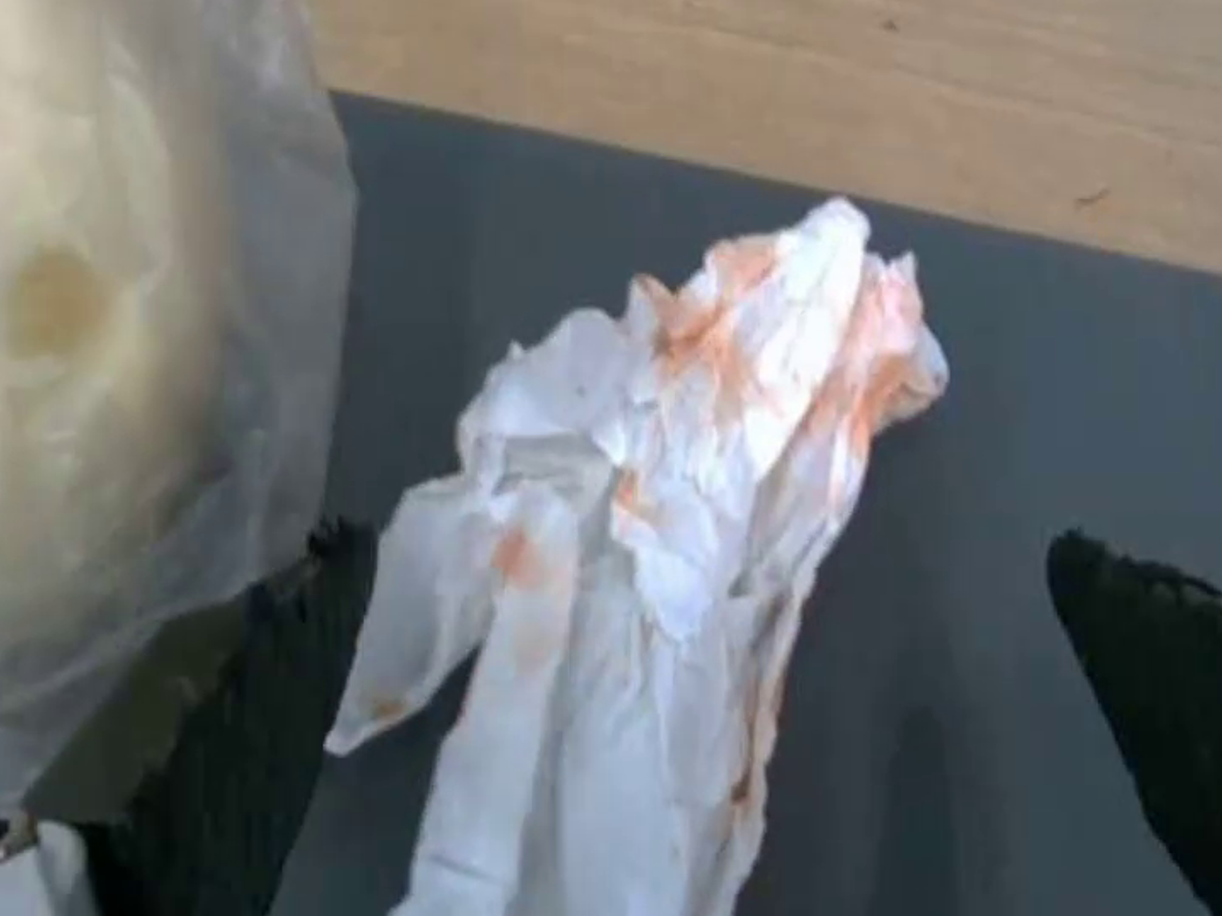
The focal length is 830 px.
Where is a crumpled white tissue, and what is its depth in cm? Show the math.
Location: (631, 692)
Edge pixels: (381, 553), (777, 711)
Apparent span = sqrt((777 - 381)^2 + (711 - 553)^2) = 426 px
Physical span ≈ 6.3 cm
Distance from the camera = focal length * physical span / apparent span = 830 * 6.3 / 426 = 12.3 cm
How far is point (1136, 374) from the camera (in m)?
0.188
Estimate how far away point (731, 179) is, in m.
0.191
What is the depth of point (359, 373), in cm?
15.1
